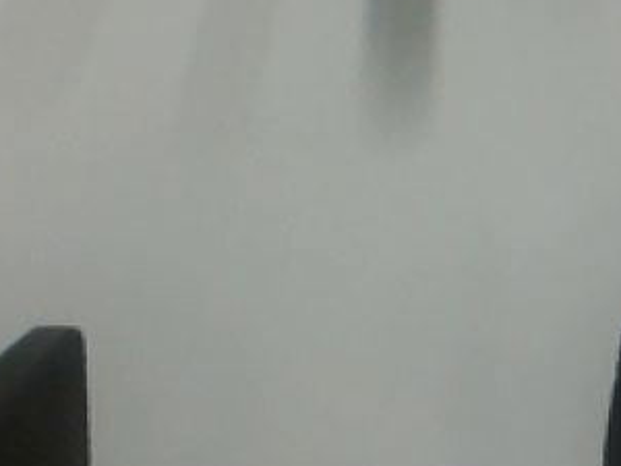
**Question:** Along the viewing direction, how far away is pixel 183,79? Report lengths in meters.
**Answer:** Pixel 183,79 sits about 0.451 meters away.

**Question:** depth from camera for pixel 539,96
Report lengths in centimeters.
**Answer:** Its depth is about 44.1 centimeters.

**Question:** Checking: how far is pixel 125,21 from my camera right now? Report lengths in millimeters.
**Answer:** Approximately 472 millimeters.

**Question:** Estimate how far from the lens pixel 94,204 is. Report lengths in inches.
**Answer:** Roughly 16.4 inches.

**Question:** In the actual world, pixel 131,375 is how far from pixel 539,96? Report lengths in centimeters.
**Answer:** 20.6 centimeters or so.

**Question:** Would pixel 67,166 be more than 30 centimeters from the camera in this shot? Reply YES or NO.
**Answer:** YES

